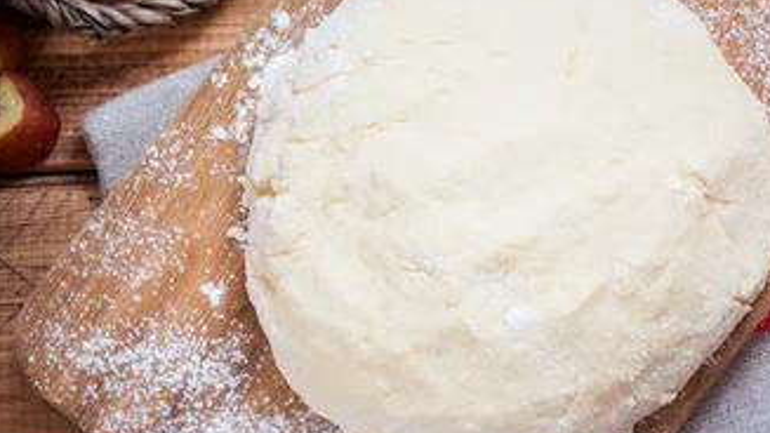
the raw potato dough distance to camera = 54.5 cm.
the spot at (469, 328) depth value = 54.1 cm.
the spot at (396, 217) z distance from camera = 54.6 cm.
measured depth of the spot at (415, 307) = 54.3 cm.
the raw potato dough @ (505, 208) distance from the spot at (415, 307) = 3.6 cm.
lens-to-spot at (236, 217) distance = 58.6 cm.
